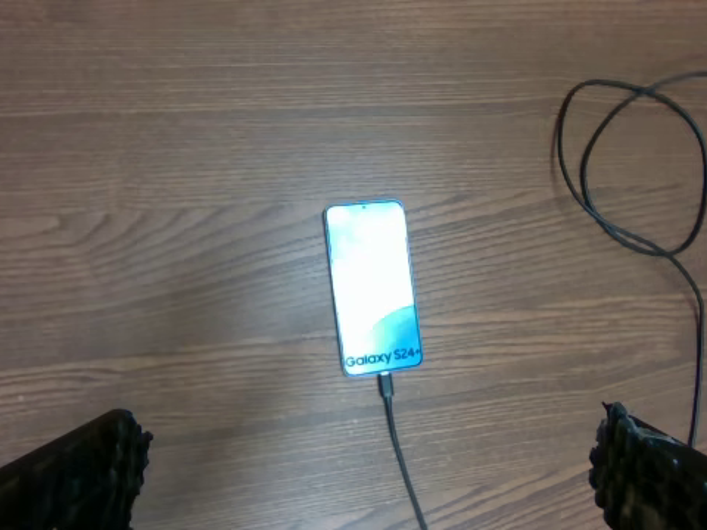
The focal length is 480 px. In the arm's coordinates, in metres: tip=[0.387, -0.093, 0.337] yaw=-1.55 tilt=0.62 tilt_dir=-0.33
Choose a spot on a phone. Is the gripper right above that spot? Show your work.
Phone: pixel (367, 234)
Where the gripper would land: (278, 349)
Offset right in the image ≈ 0.077 m
Offset up in the image ≈ 0.106 m
Image right, in the arm's axes = (cos(yaw), sin(yaw)) = (cos(-1.55), sin(-1.55)) = (0.021, -1.000)
Image up, in the arm's axes = (-sin(yaw), cos(yaw)) = (1.000, 0.021)
Move = offset right * image right + offset up * image up = 0.077 * (0.021, -1.000) + 0.106 * (1.000, 0.021) = (0.108, -0.075) m
Goal = tip + move = (0.387, -0.093) + (0.108, -0.075) = (0.495, -0.168) m
Distance to move = sqrt(0.108^2 + (-0.075)^2) = 0.131 m
Lined up (within 0.02 m)? 0.131 >= 0.02, so no
